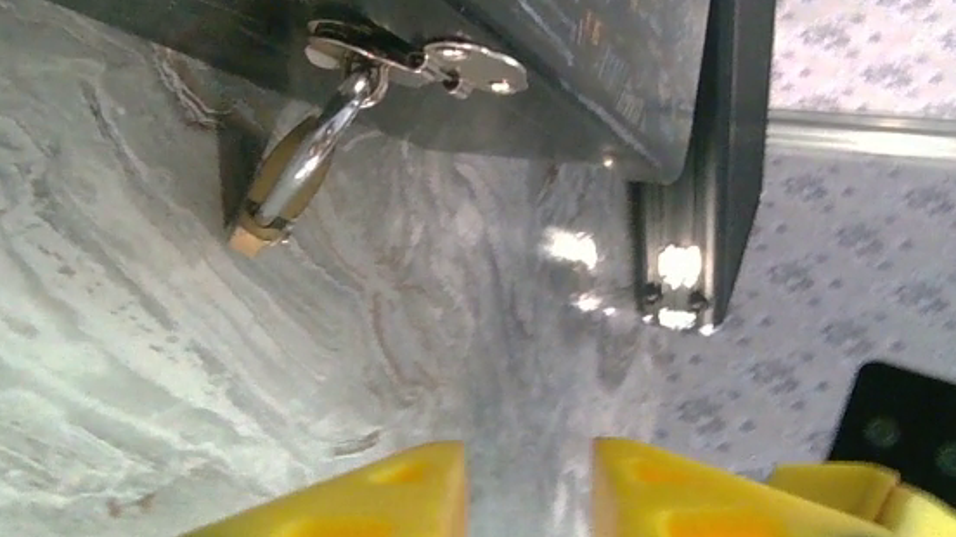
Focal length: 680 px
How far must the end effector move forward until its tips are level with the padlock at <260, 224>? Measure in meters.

Around 0.061 m forward.

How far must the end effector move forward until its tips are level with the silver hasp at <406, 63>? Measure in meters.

Around 0.033 m forward.

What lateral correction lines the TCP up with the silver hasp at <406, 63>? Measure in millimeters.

18 mm left, more or less.

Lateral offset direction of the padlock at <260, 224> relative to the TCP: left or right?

Pretty sure it's left.

